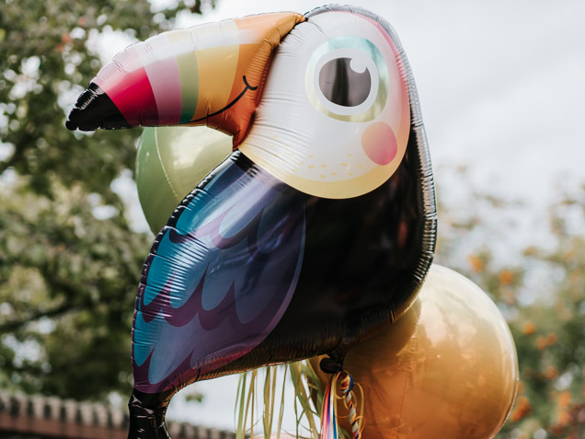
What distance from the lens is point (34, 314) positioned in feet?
23.4

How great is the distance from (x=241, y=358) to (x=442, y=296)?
0.54 m

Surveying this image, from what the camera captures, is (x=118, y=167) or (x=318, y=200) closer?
(x=318, y=200)

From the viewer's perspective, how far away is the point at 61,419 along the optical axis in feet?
12.7

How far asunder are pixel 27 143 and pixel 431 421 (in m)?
5.06

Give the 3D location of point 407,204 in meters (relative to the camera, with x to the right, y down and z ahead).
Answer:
(0.21, -0.03, 1.67)

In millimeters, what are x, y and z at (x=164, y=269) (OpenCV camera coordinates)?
(-219, 85, 1571)

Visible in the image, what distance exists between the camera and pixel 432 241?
1732 millimetres

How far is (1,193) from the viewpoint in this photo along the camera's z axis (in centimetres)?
935

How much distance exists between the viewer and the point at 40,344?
7.58 meters

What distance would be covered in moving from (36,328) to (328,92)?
6.92m

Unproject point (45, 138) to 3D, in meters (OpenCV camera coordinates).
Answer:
(-1.72, -0.56, 6.43)

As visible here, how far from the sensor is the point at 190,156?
204 cm

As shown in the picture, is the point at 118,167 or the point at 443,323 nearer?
the point at 443,323

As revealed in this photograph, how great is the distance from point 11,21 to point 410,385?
3845 millimetres

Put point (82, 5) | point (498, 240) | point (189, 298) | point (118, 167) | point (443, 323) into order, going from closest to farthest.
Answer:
point (189, 298), point (443, 323), point (82, 5), point (118, 167), point (498, 240)

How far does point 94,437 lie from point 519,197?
970cm

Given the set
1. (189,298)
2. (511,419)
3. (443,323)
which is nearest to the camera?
(189,298)

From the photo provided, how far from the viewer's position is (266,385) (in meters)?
1.81

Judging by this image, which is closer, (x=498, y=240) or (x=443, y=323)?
(x=443, y=323)

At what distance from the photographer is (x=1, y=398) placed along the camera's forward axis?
3643 mm

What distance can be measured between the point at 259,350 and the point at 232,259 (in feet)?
0.56

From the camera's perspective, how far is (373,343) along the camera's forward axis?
1847mm
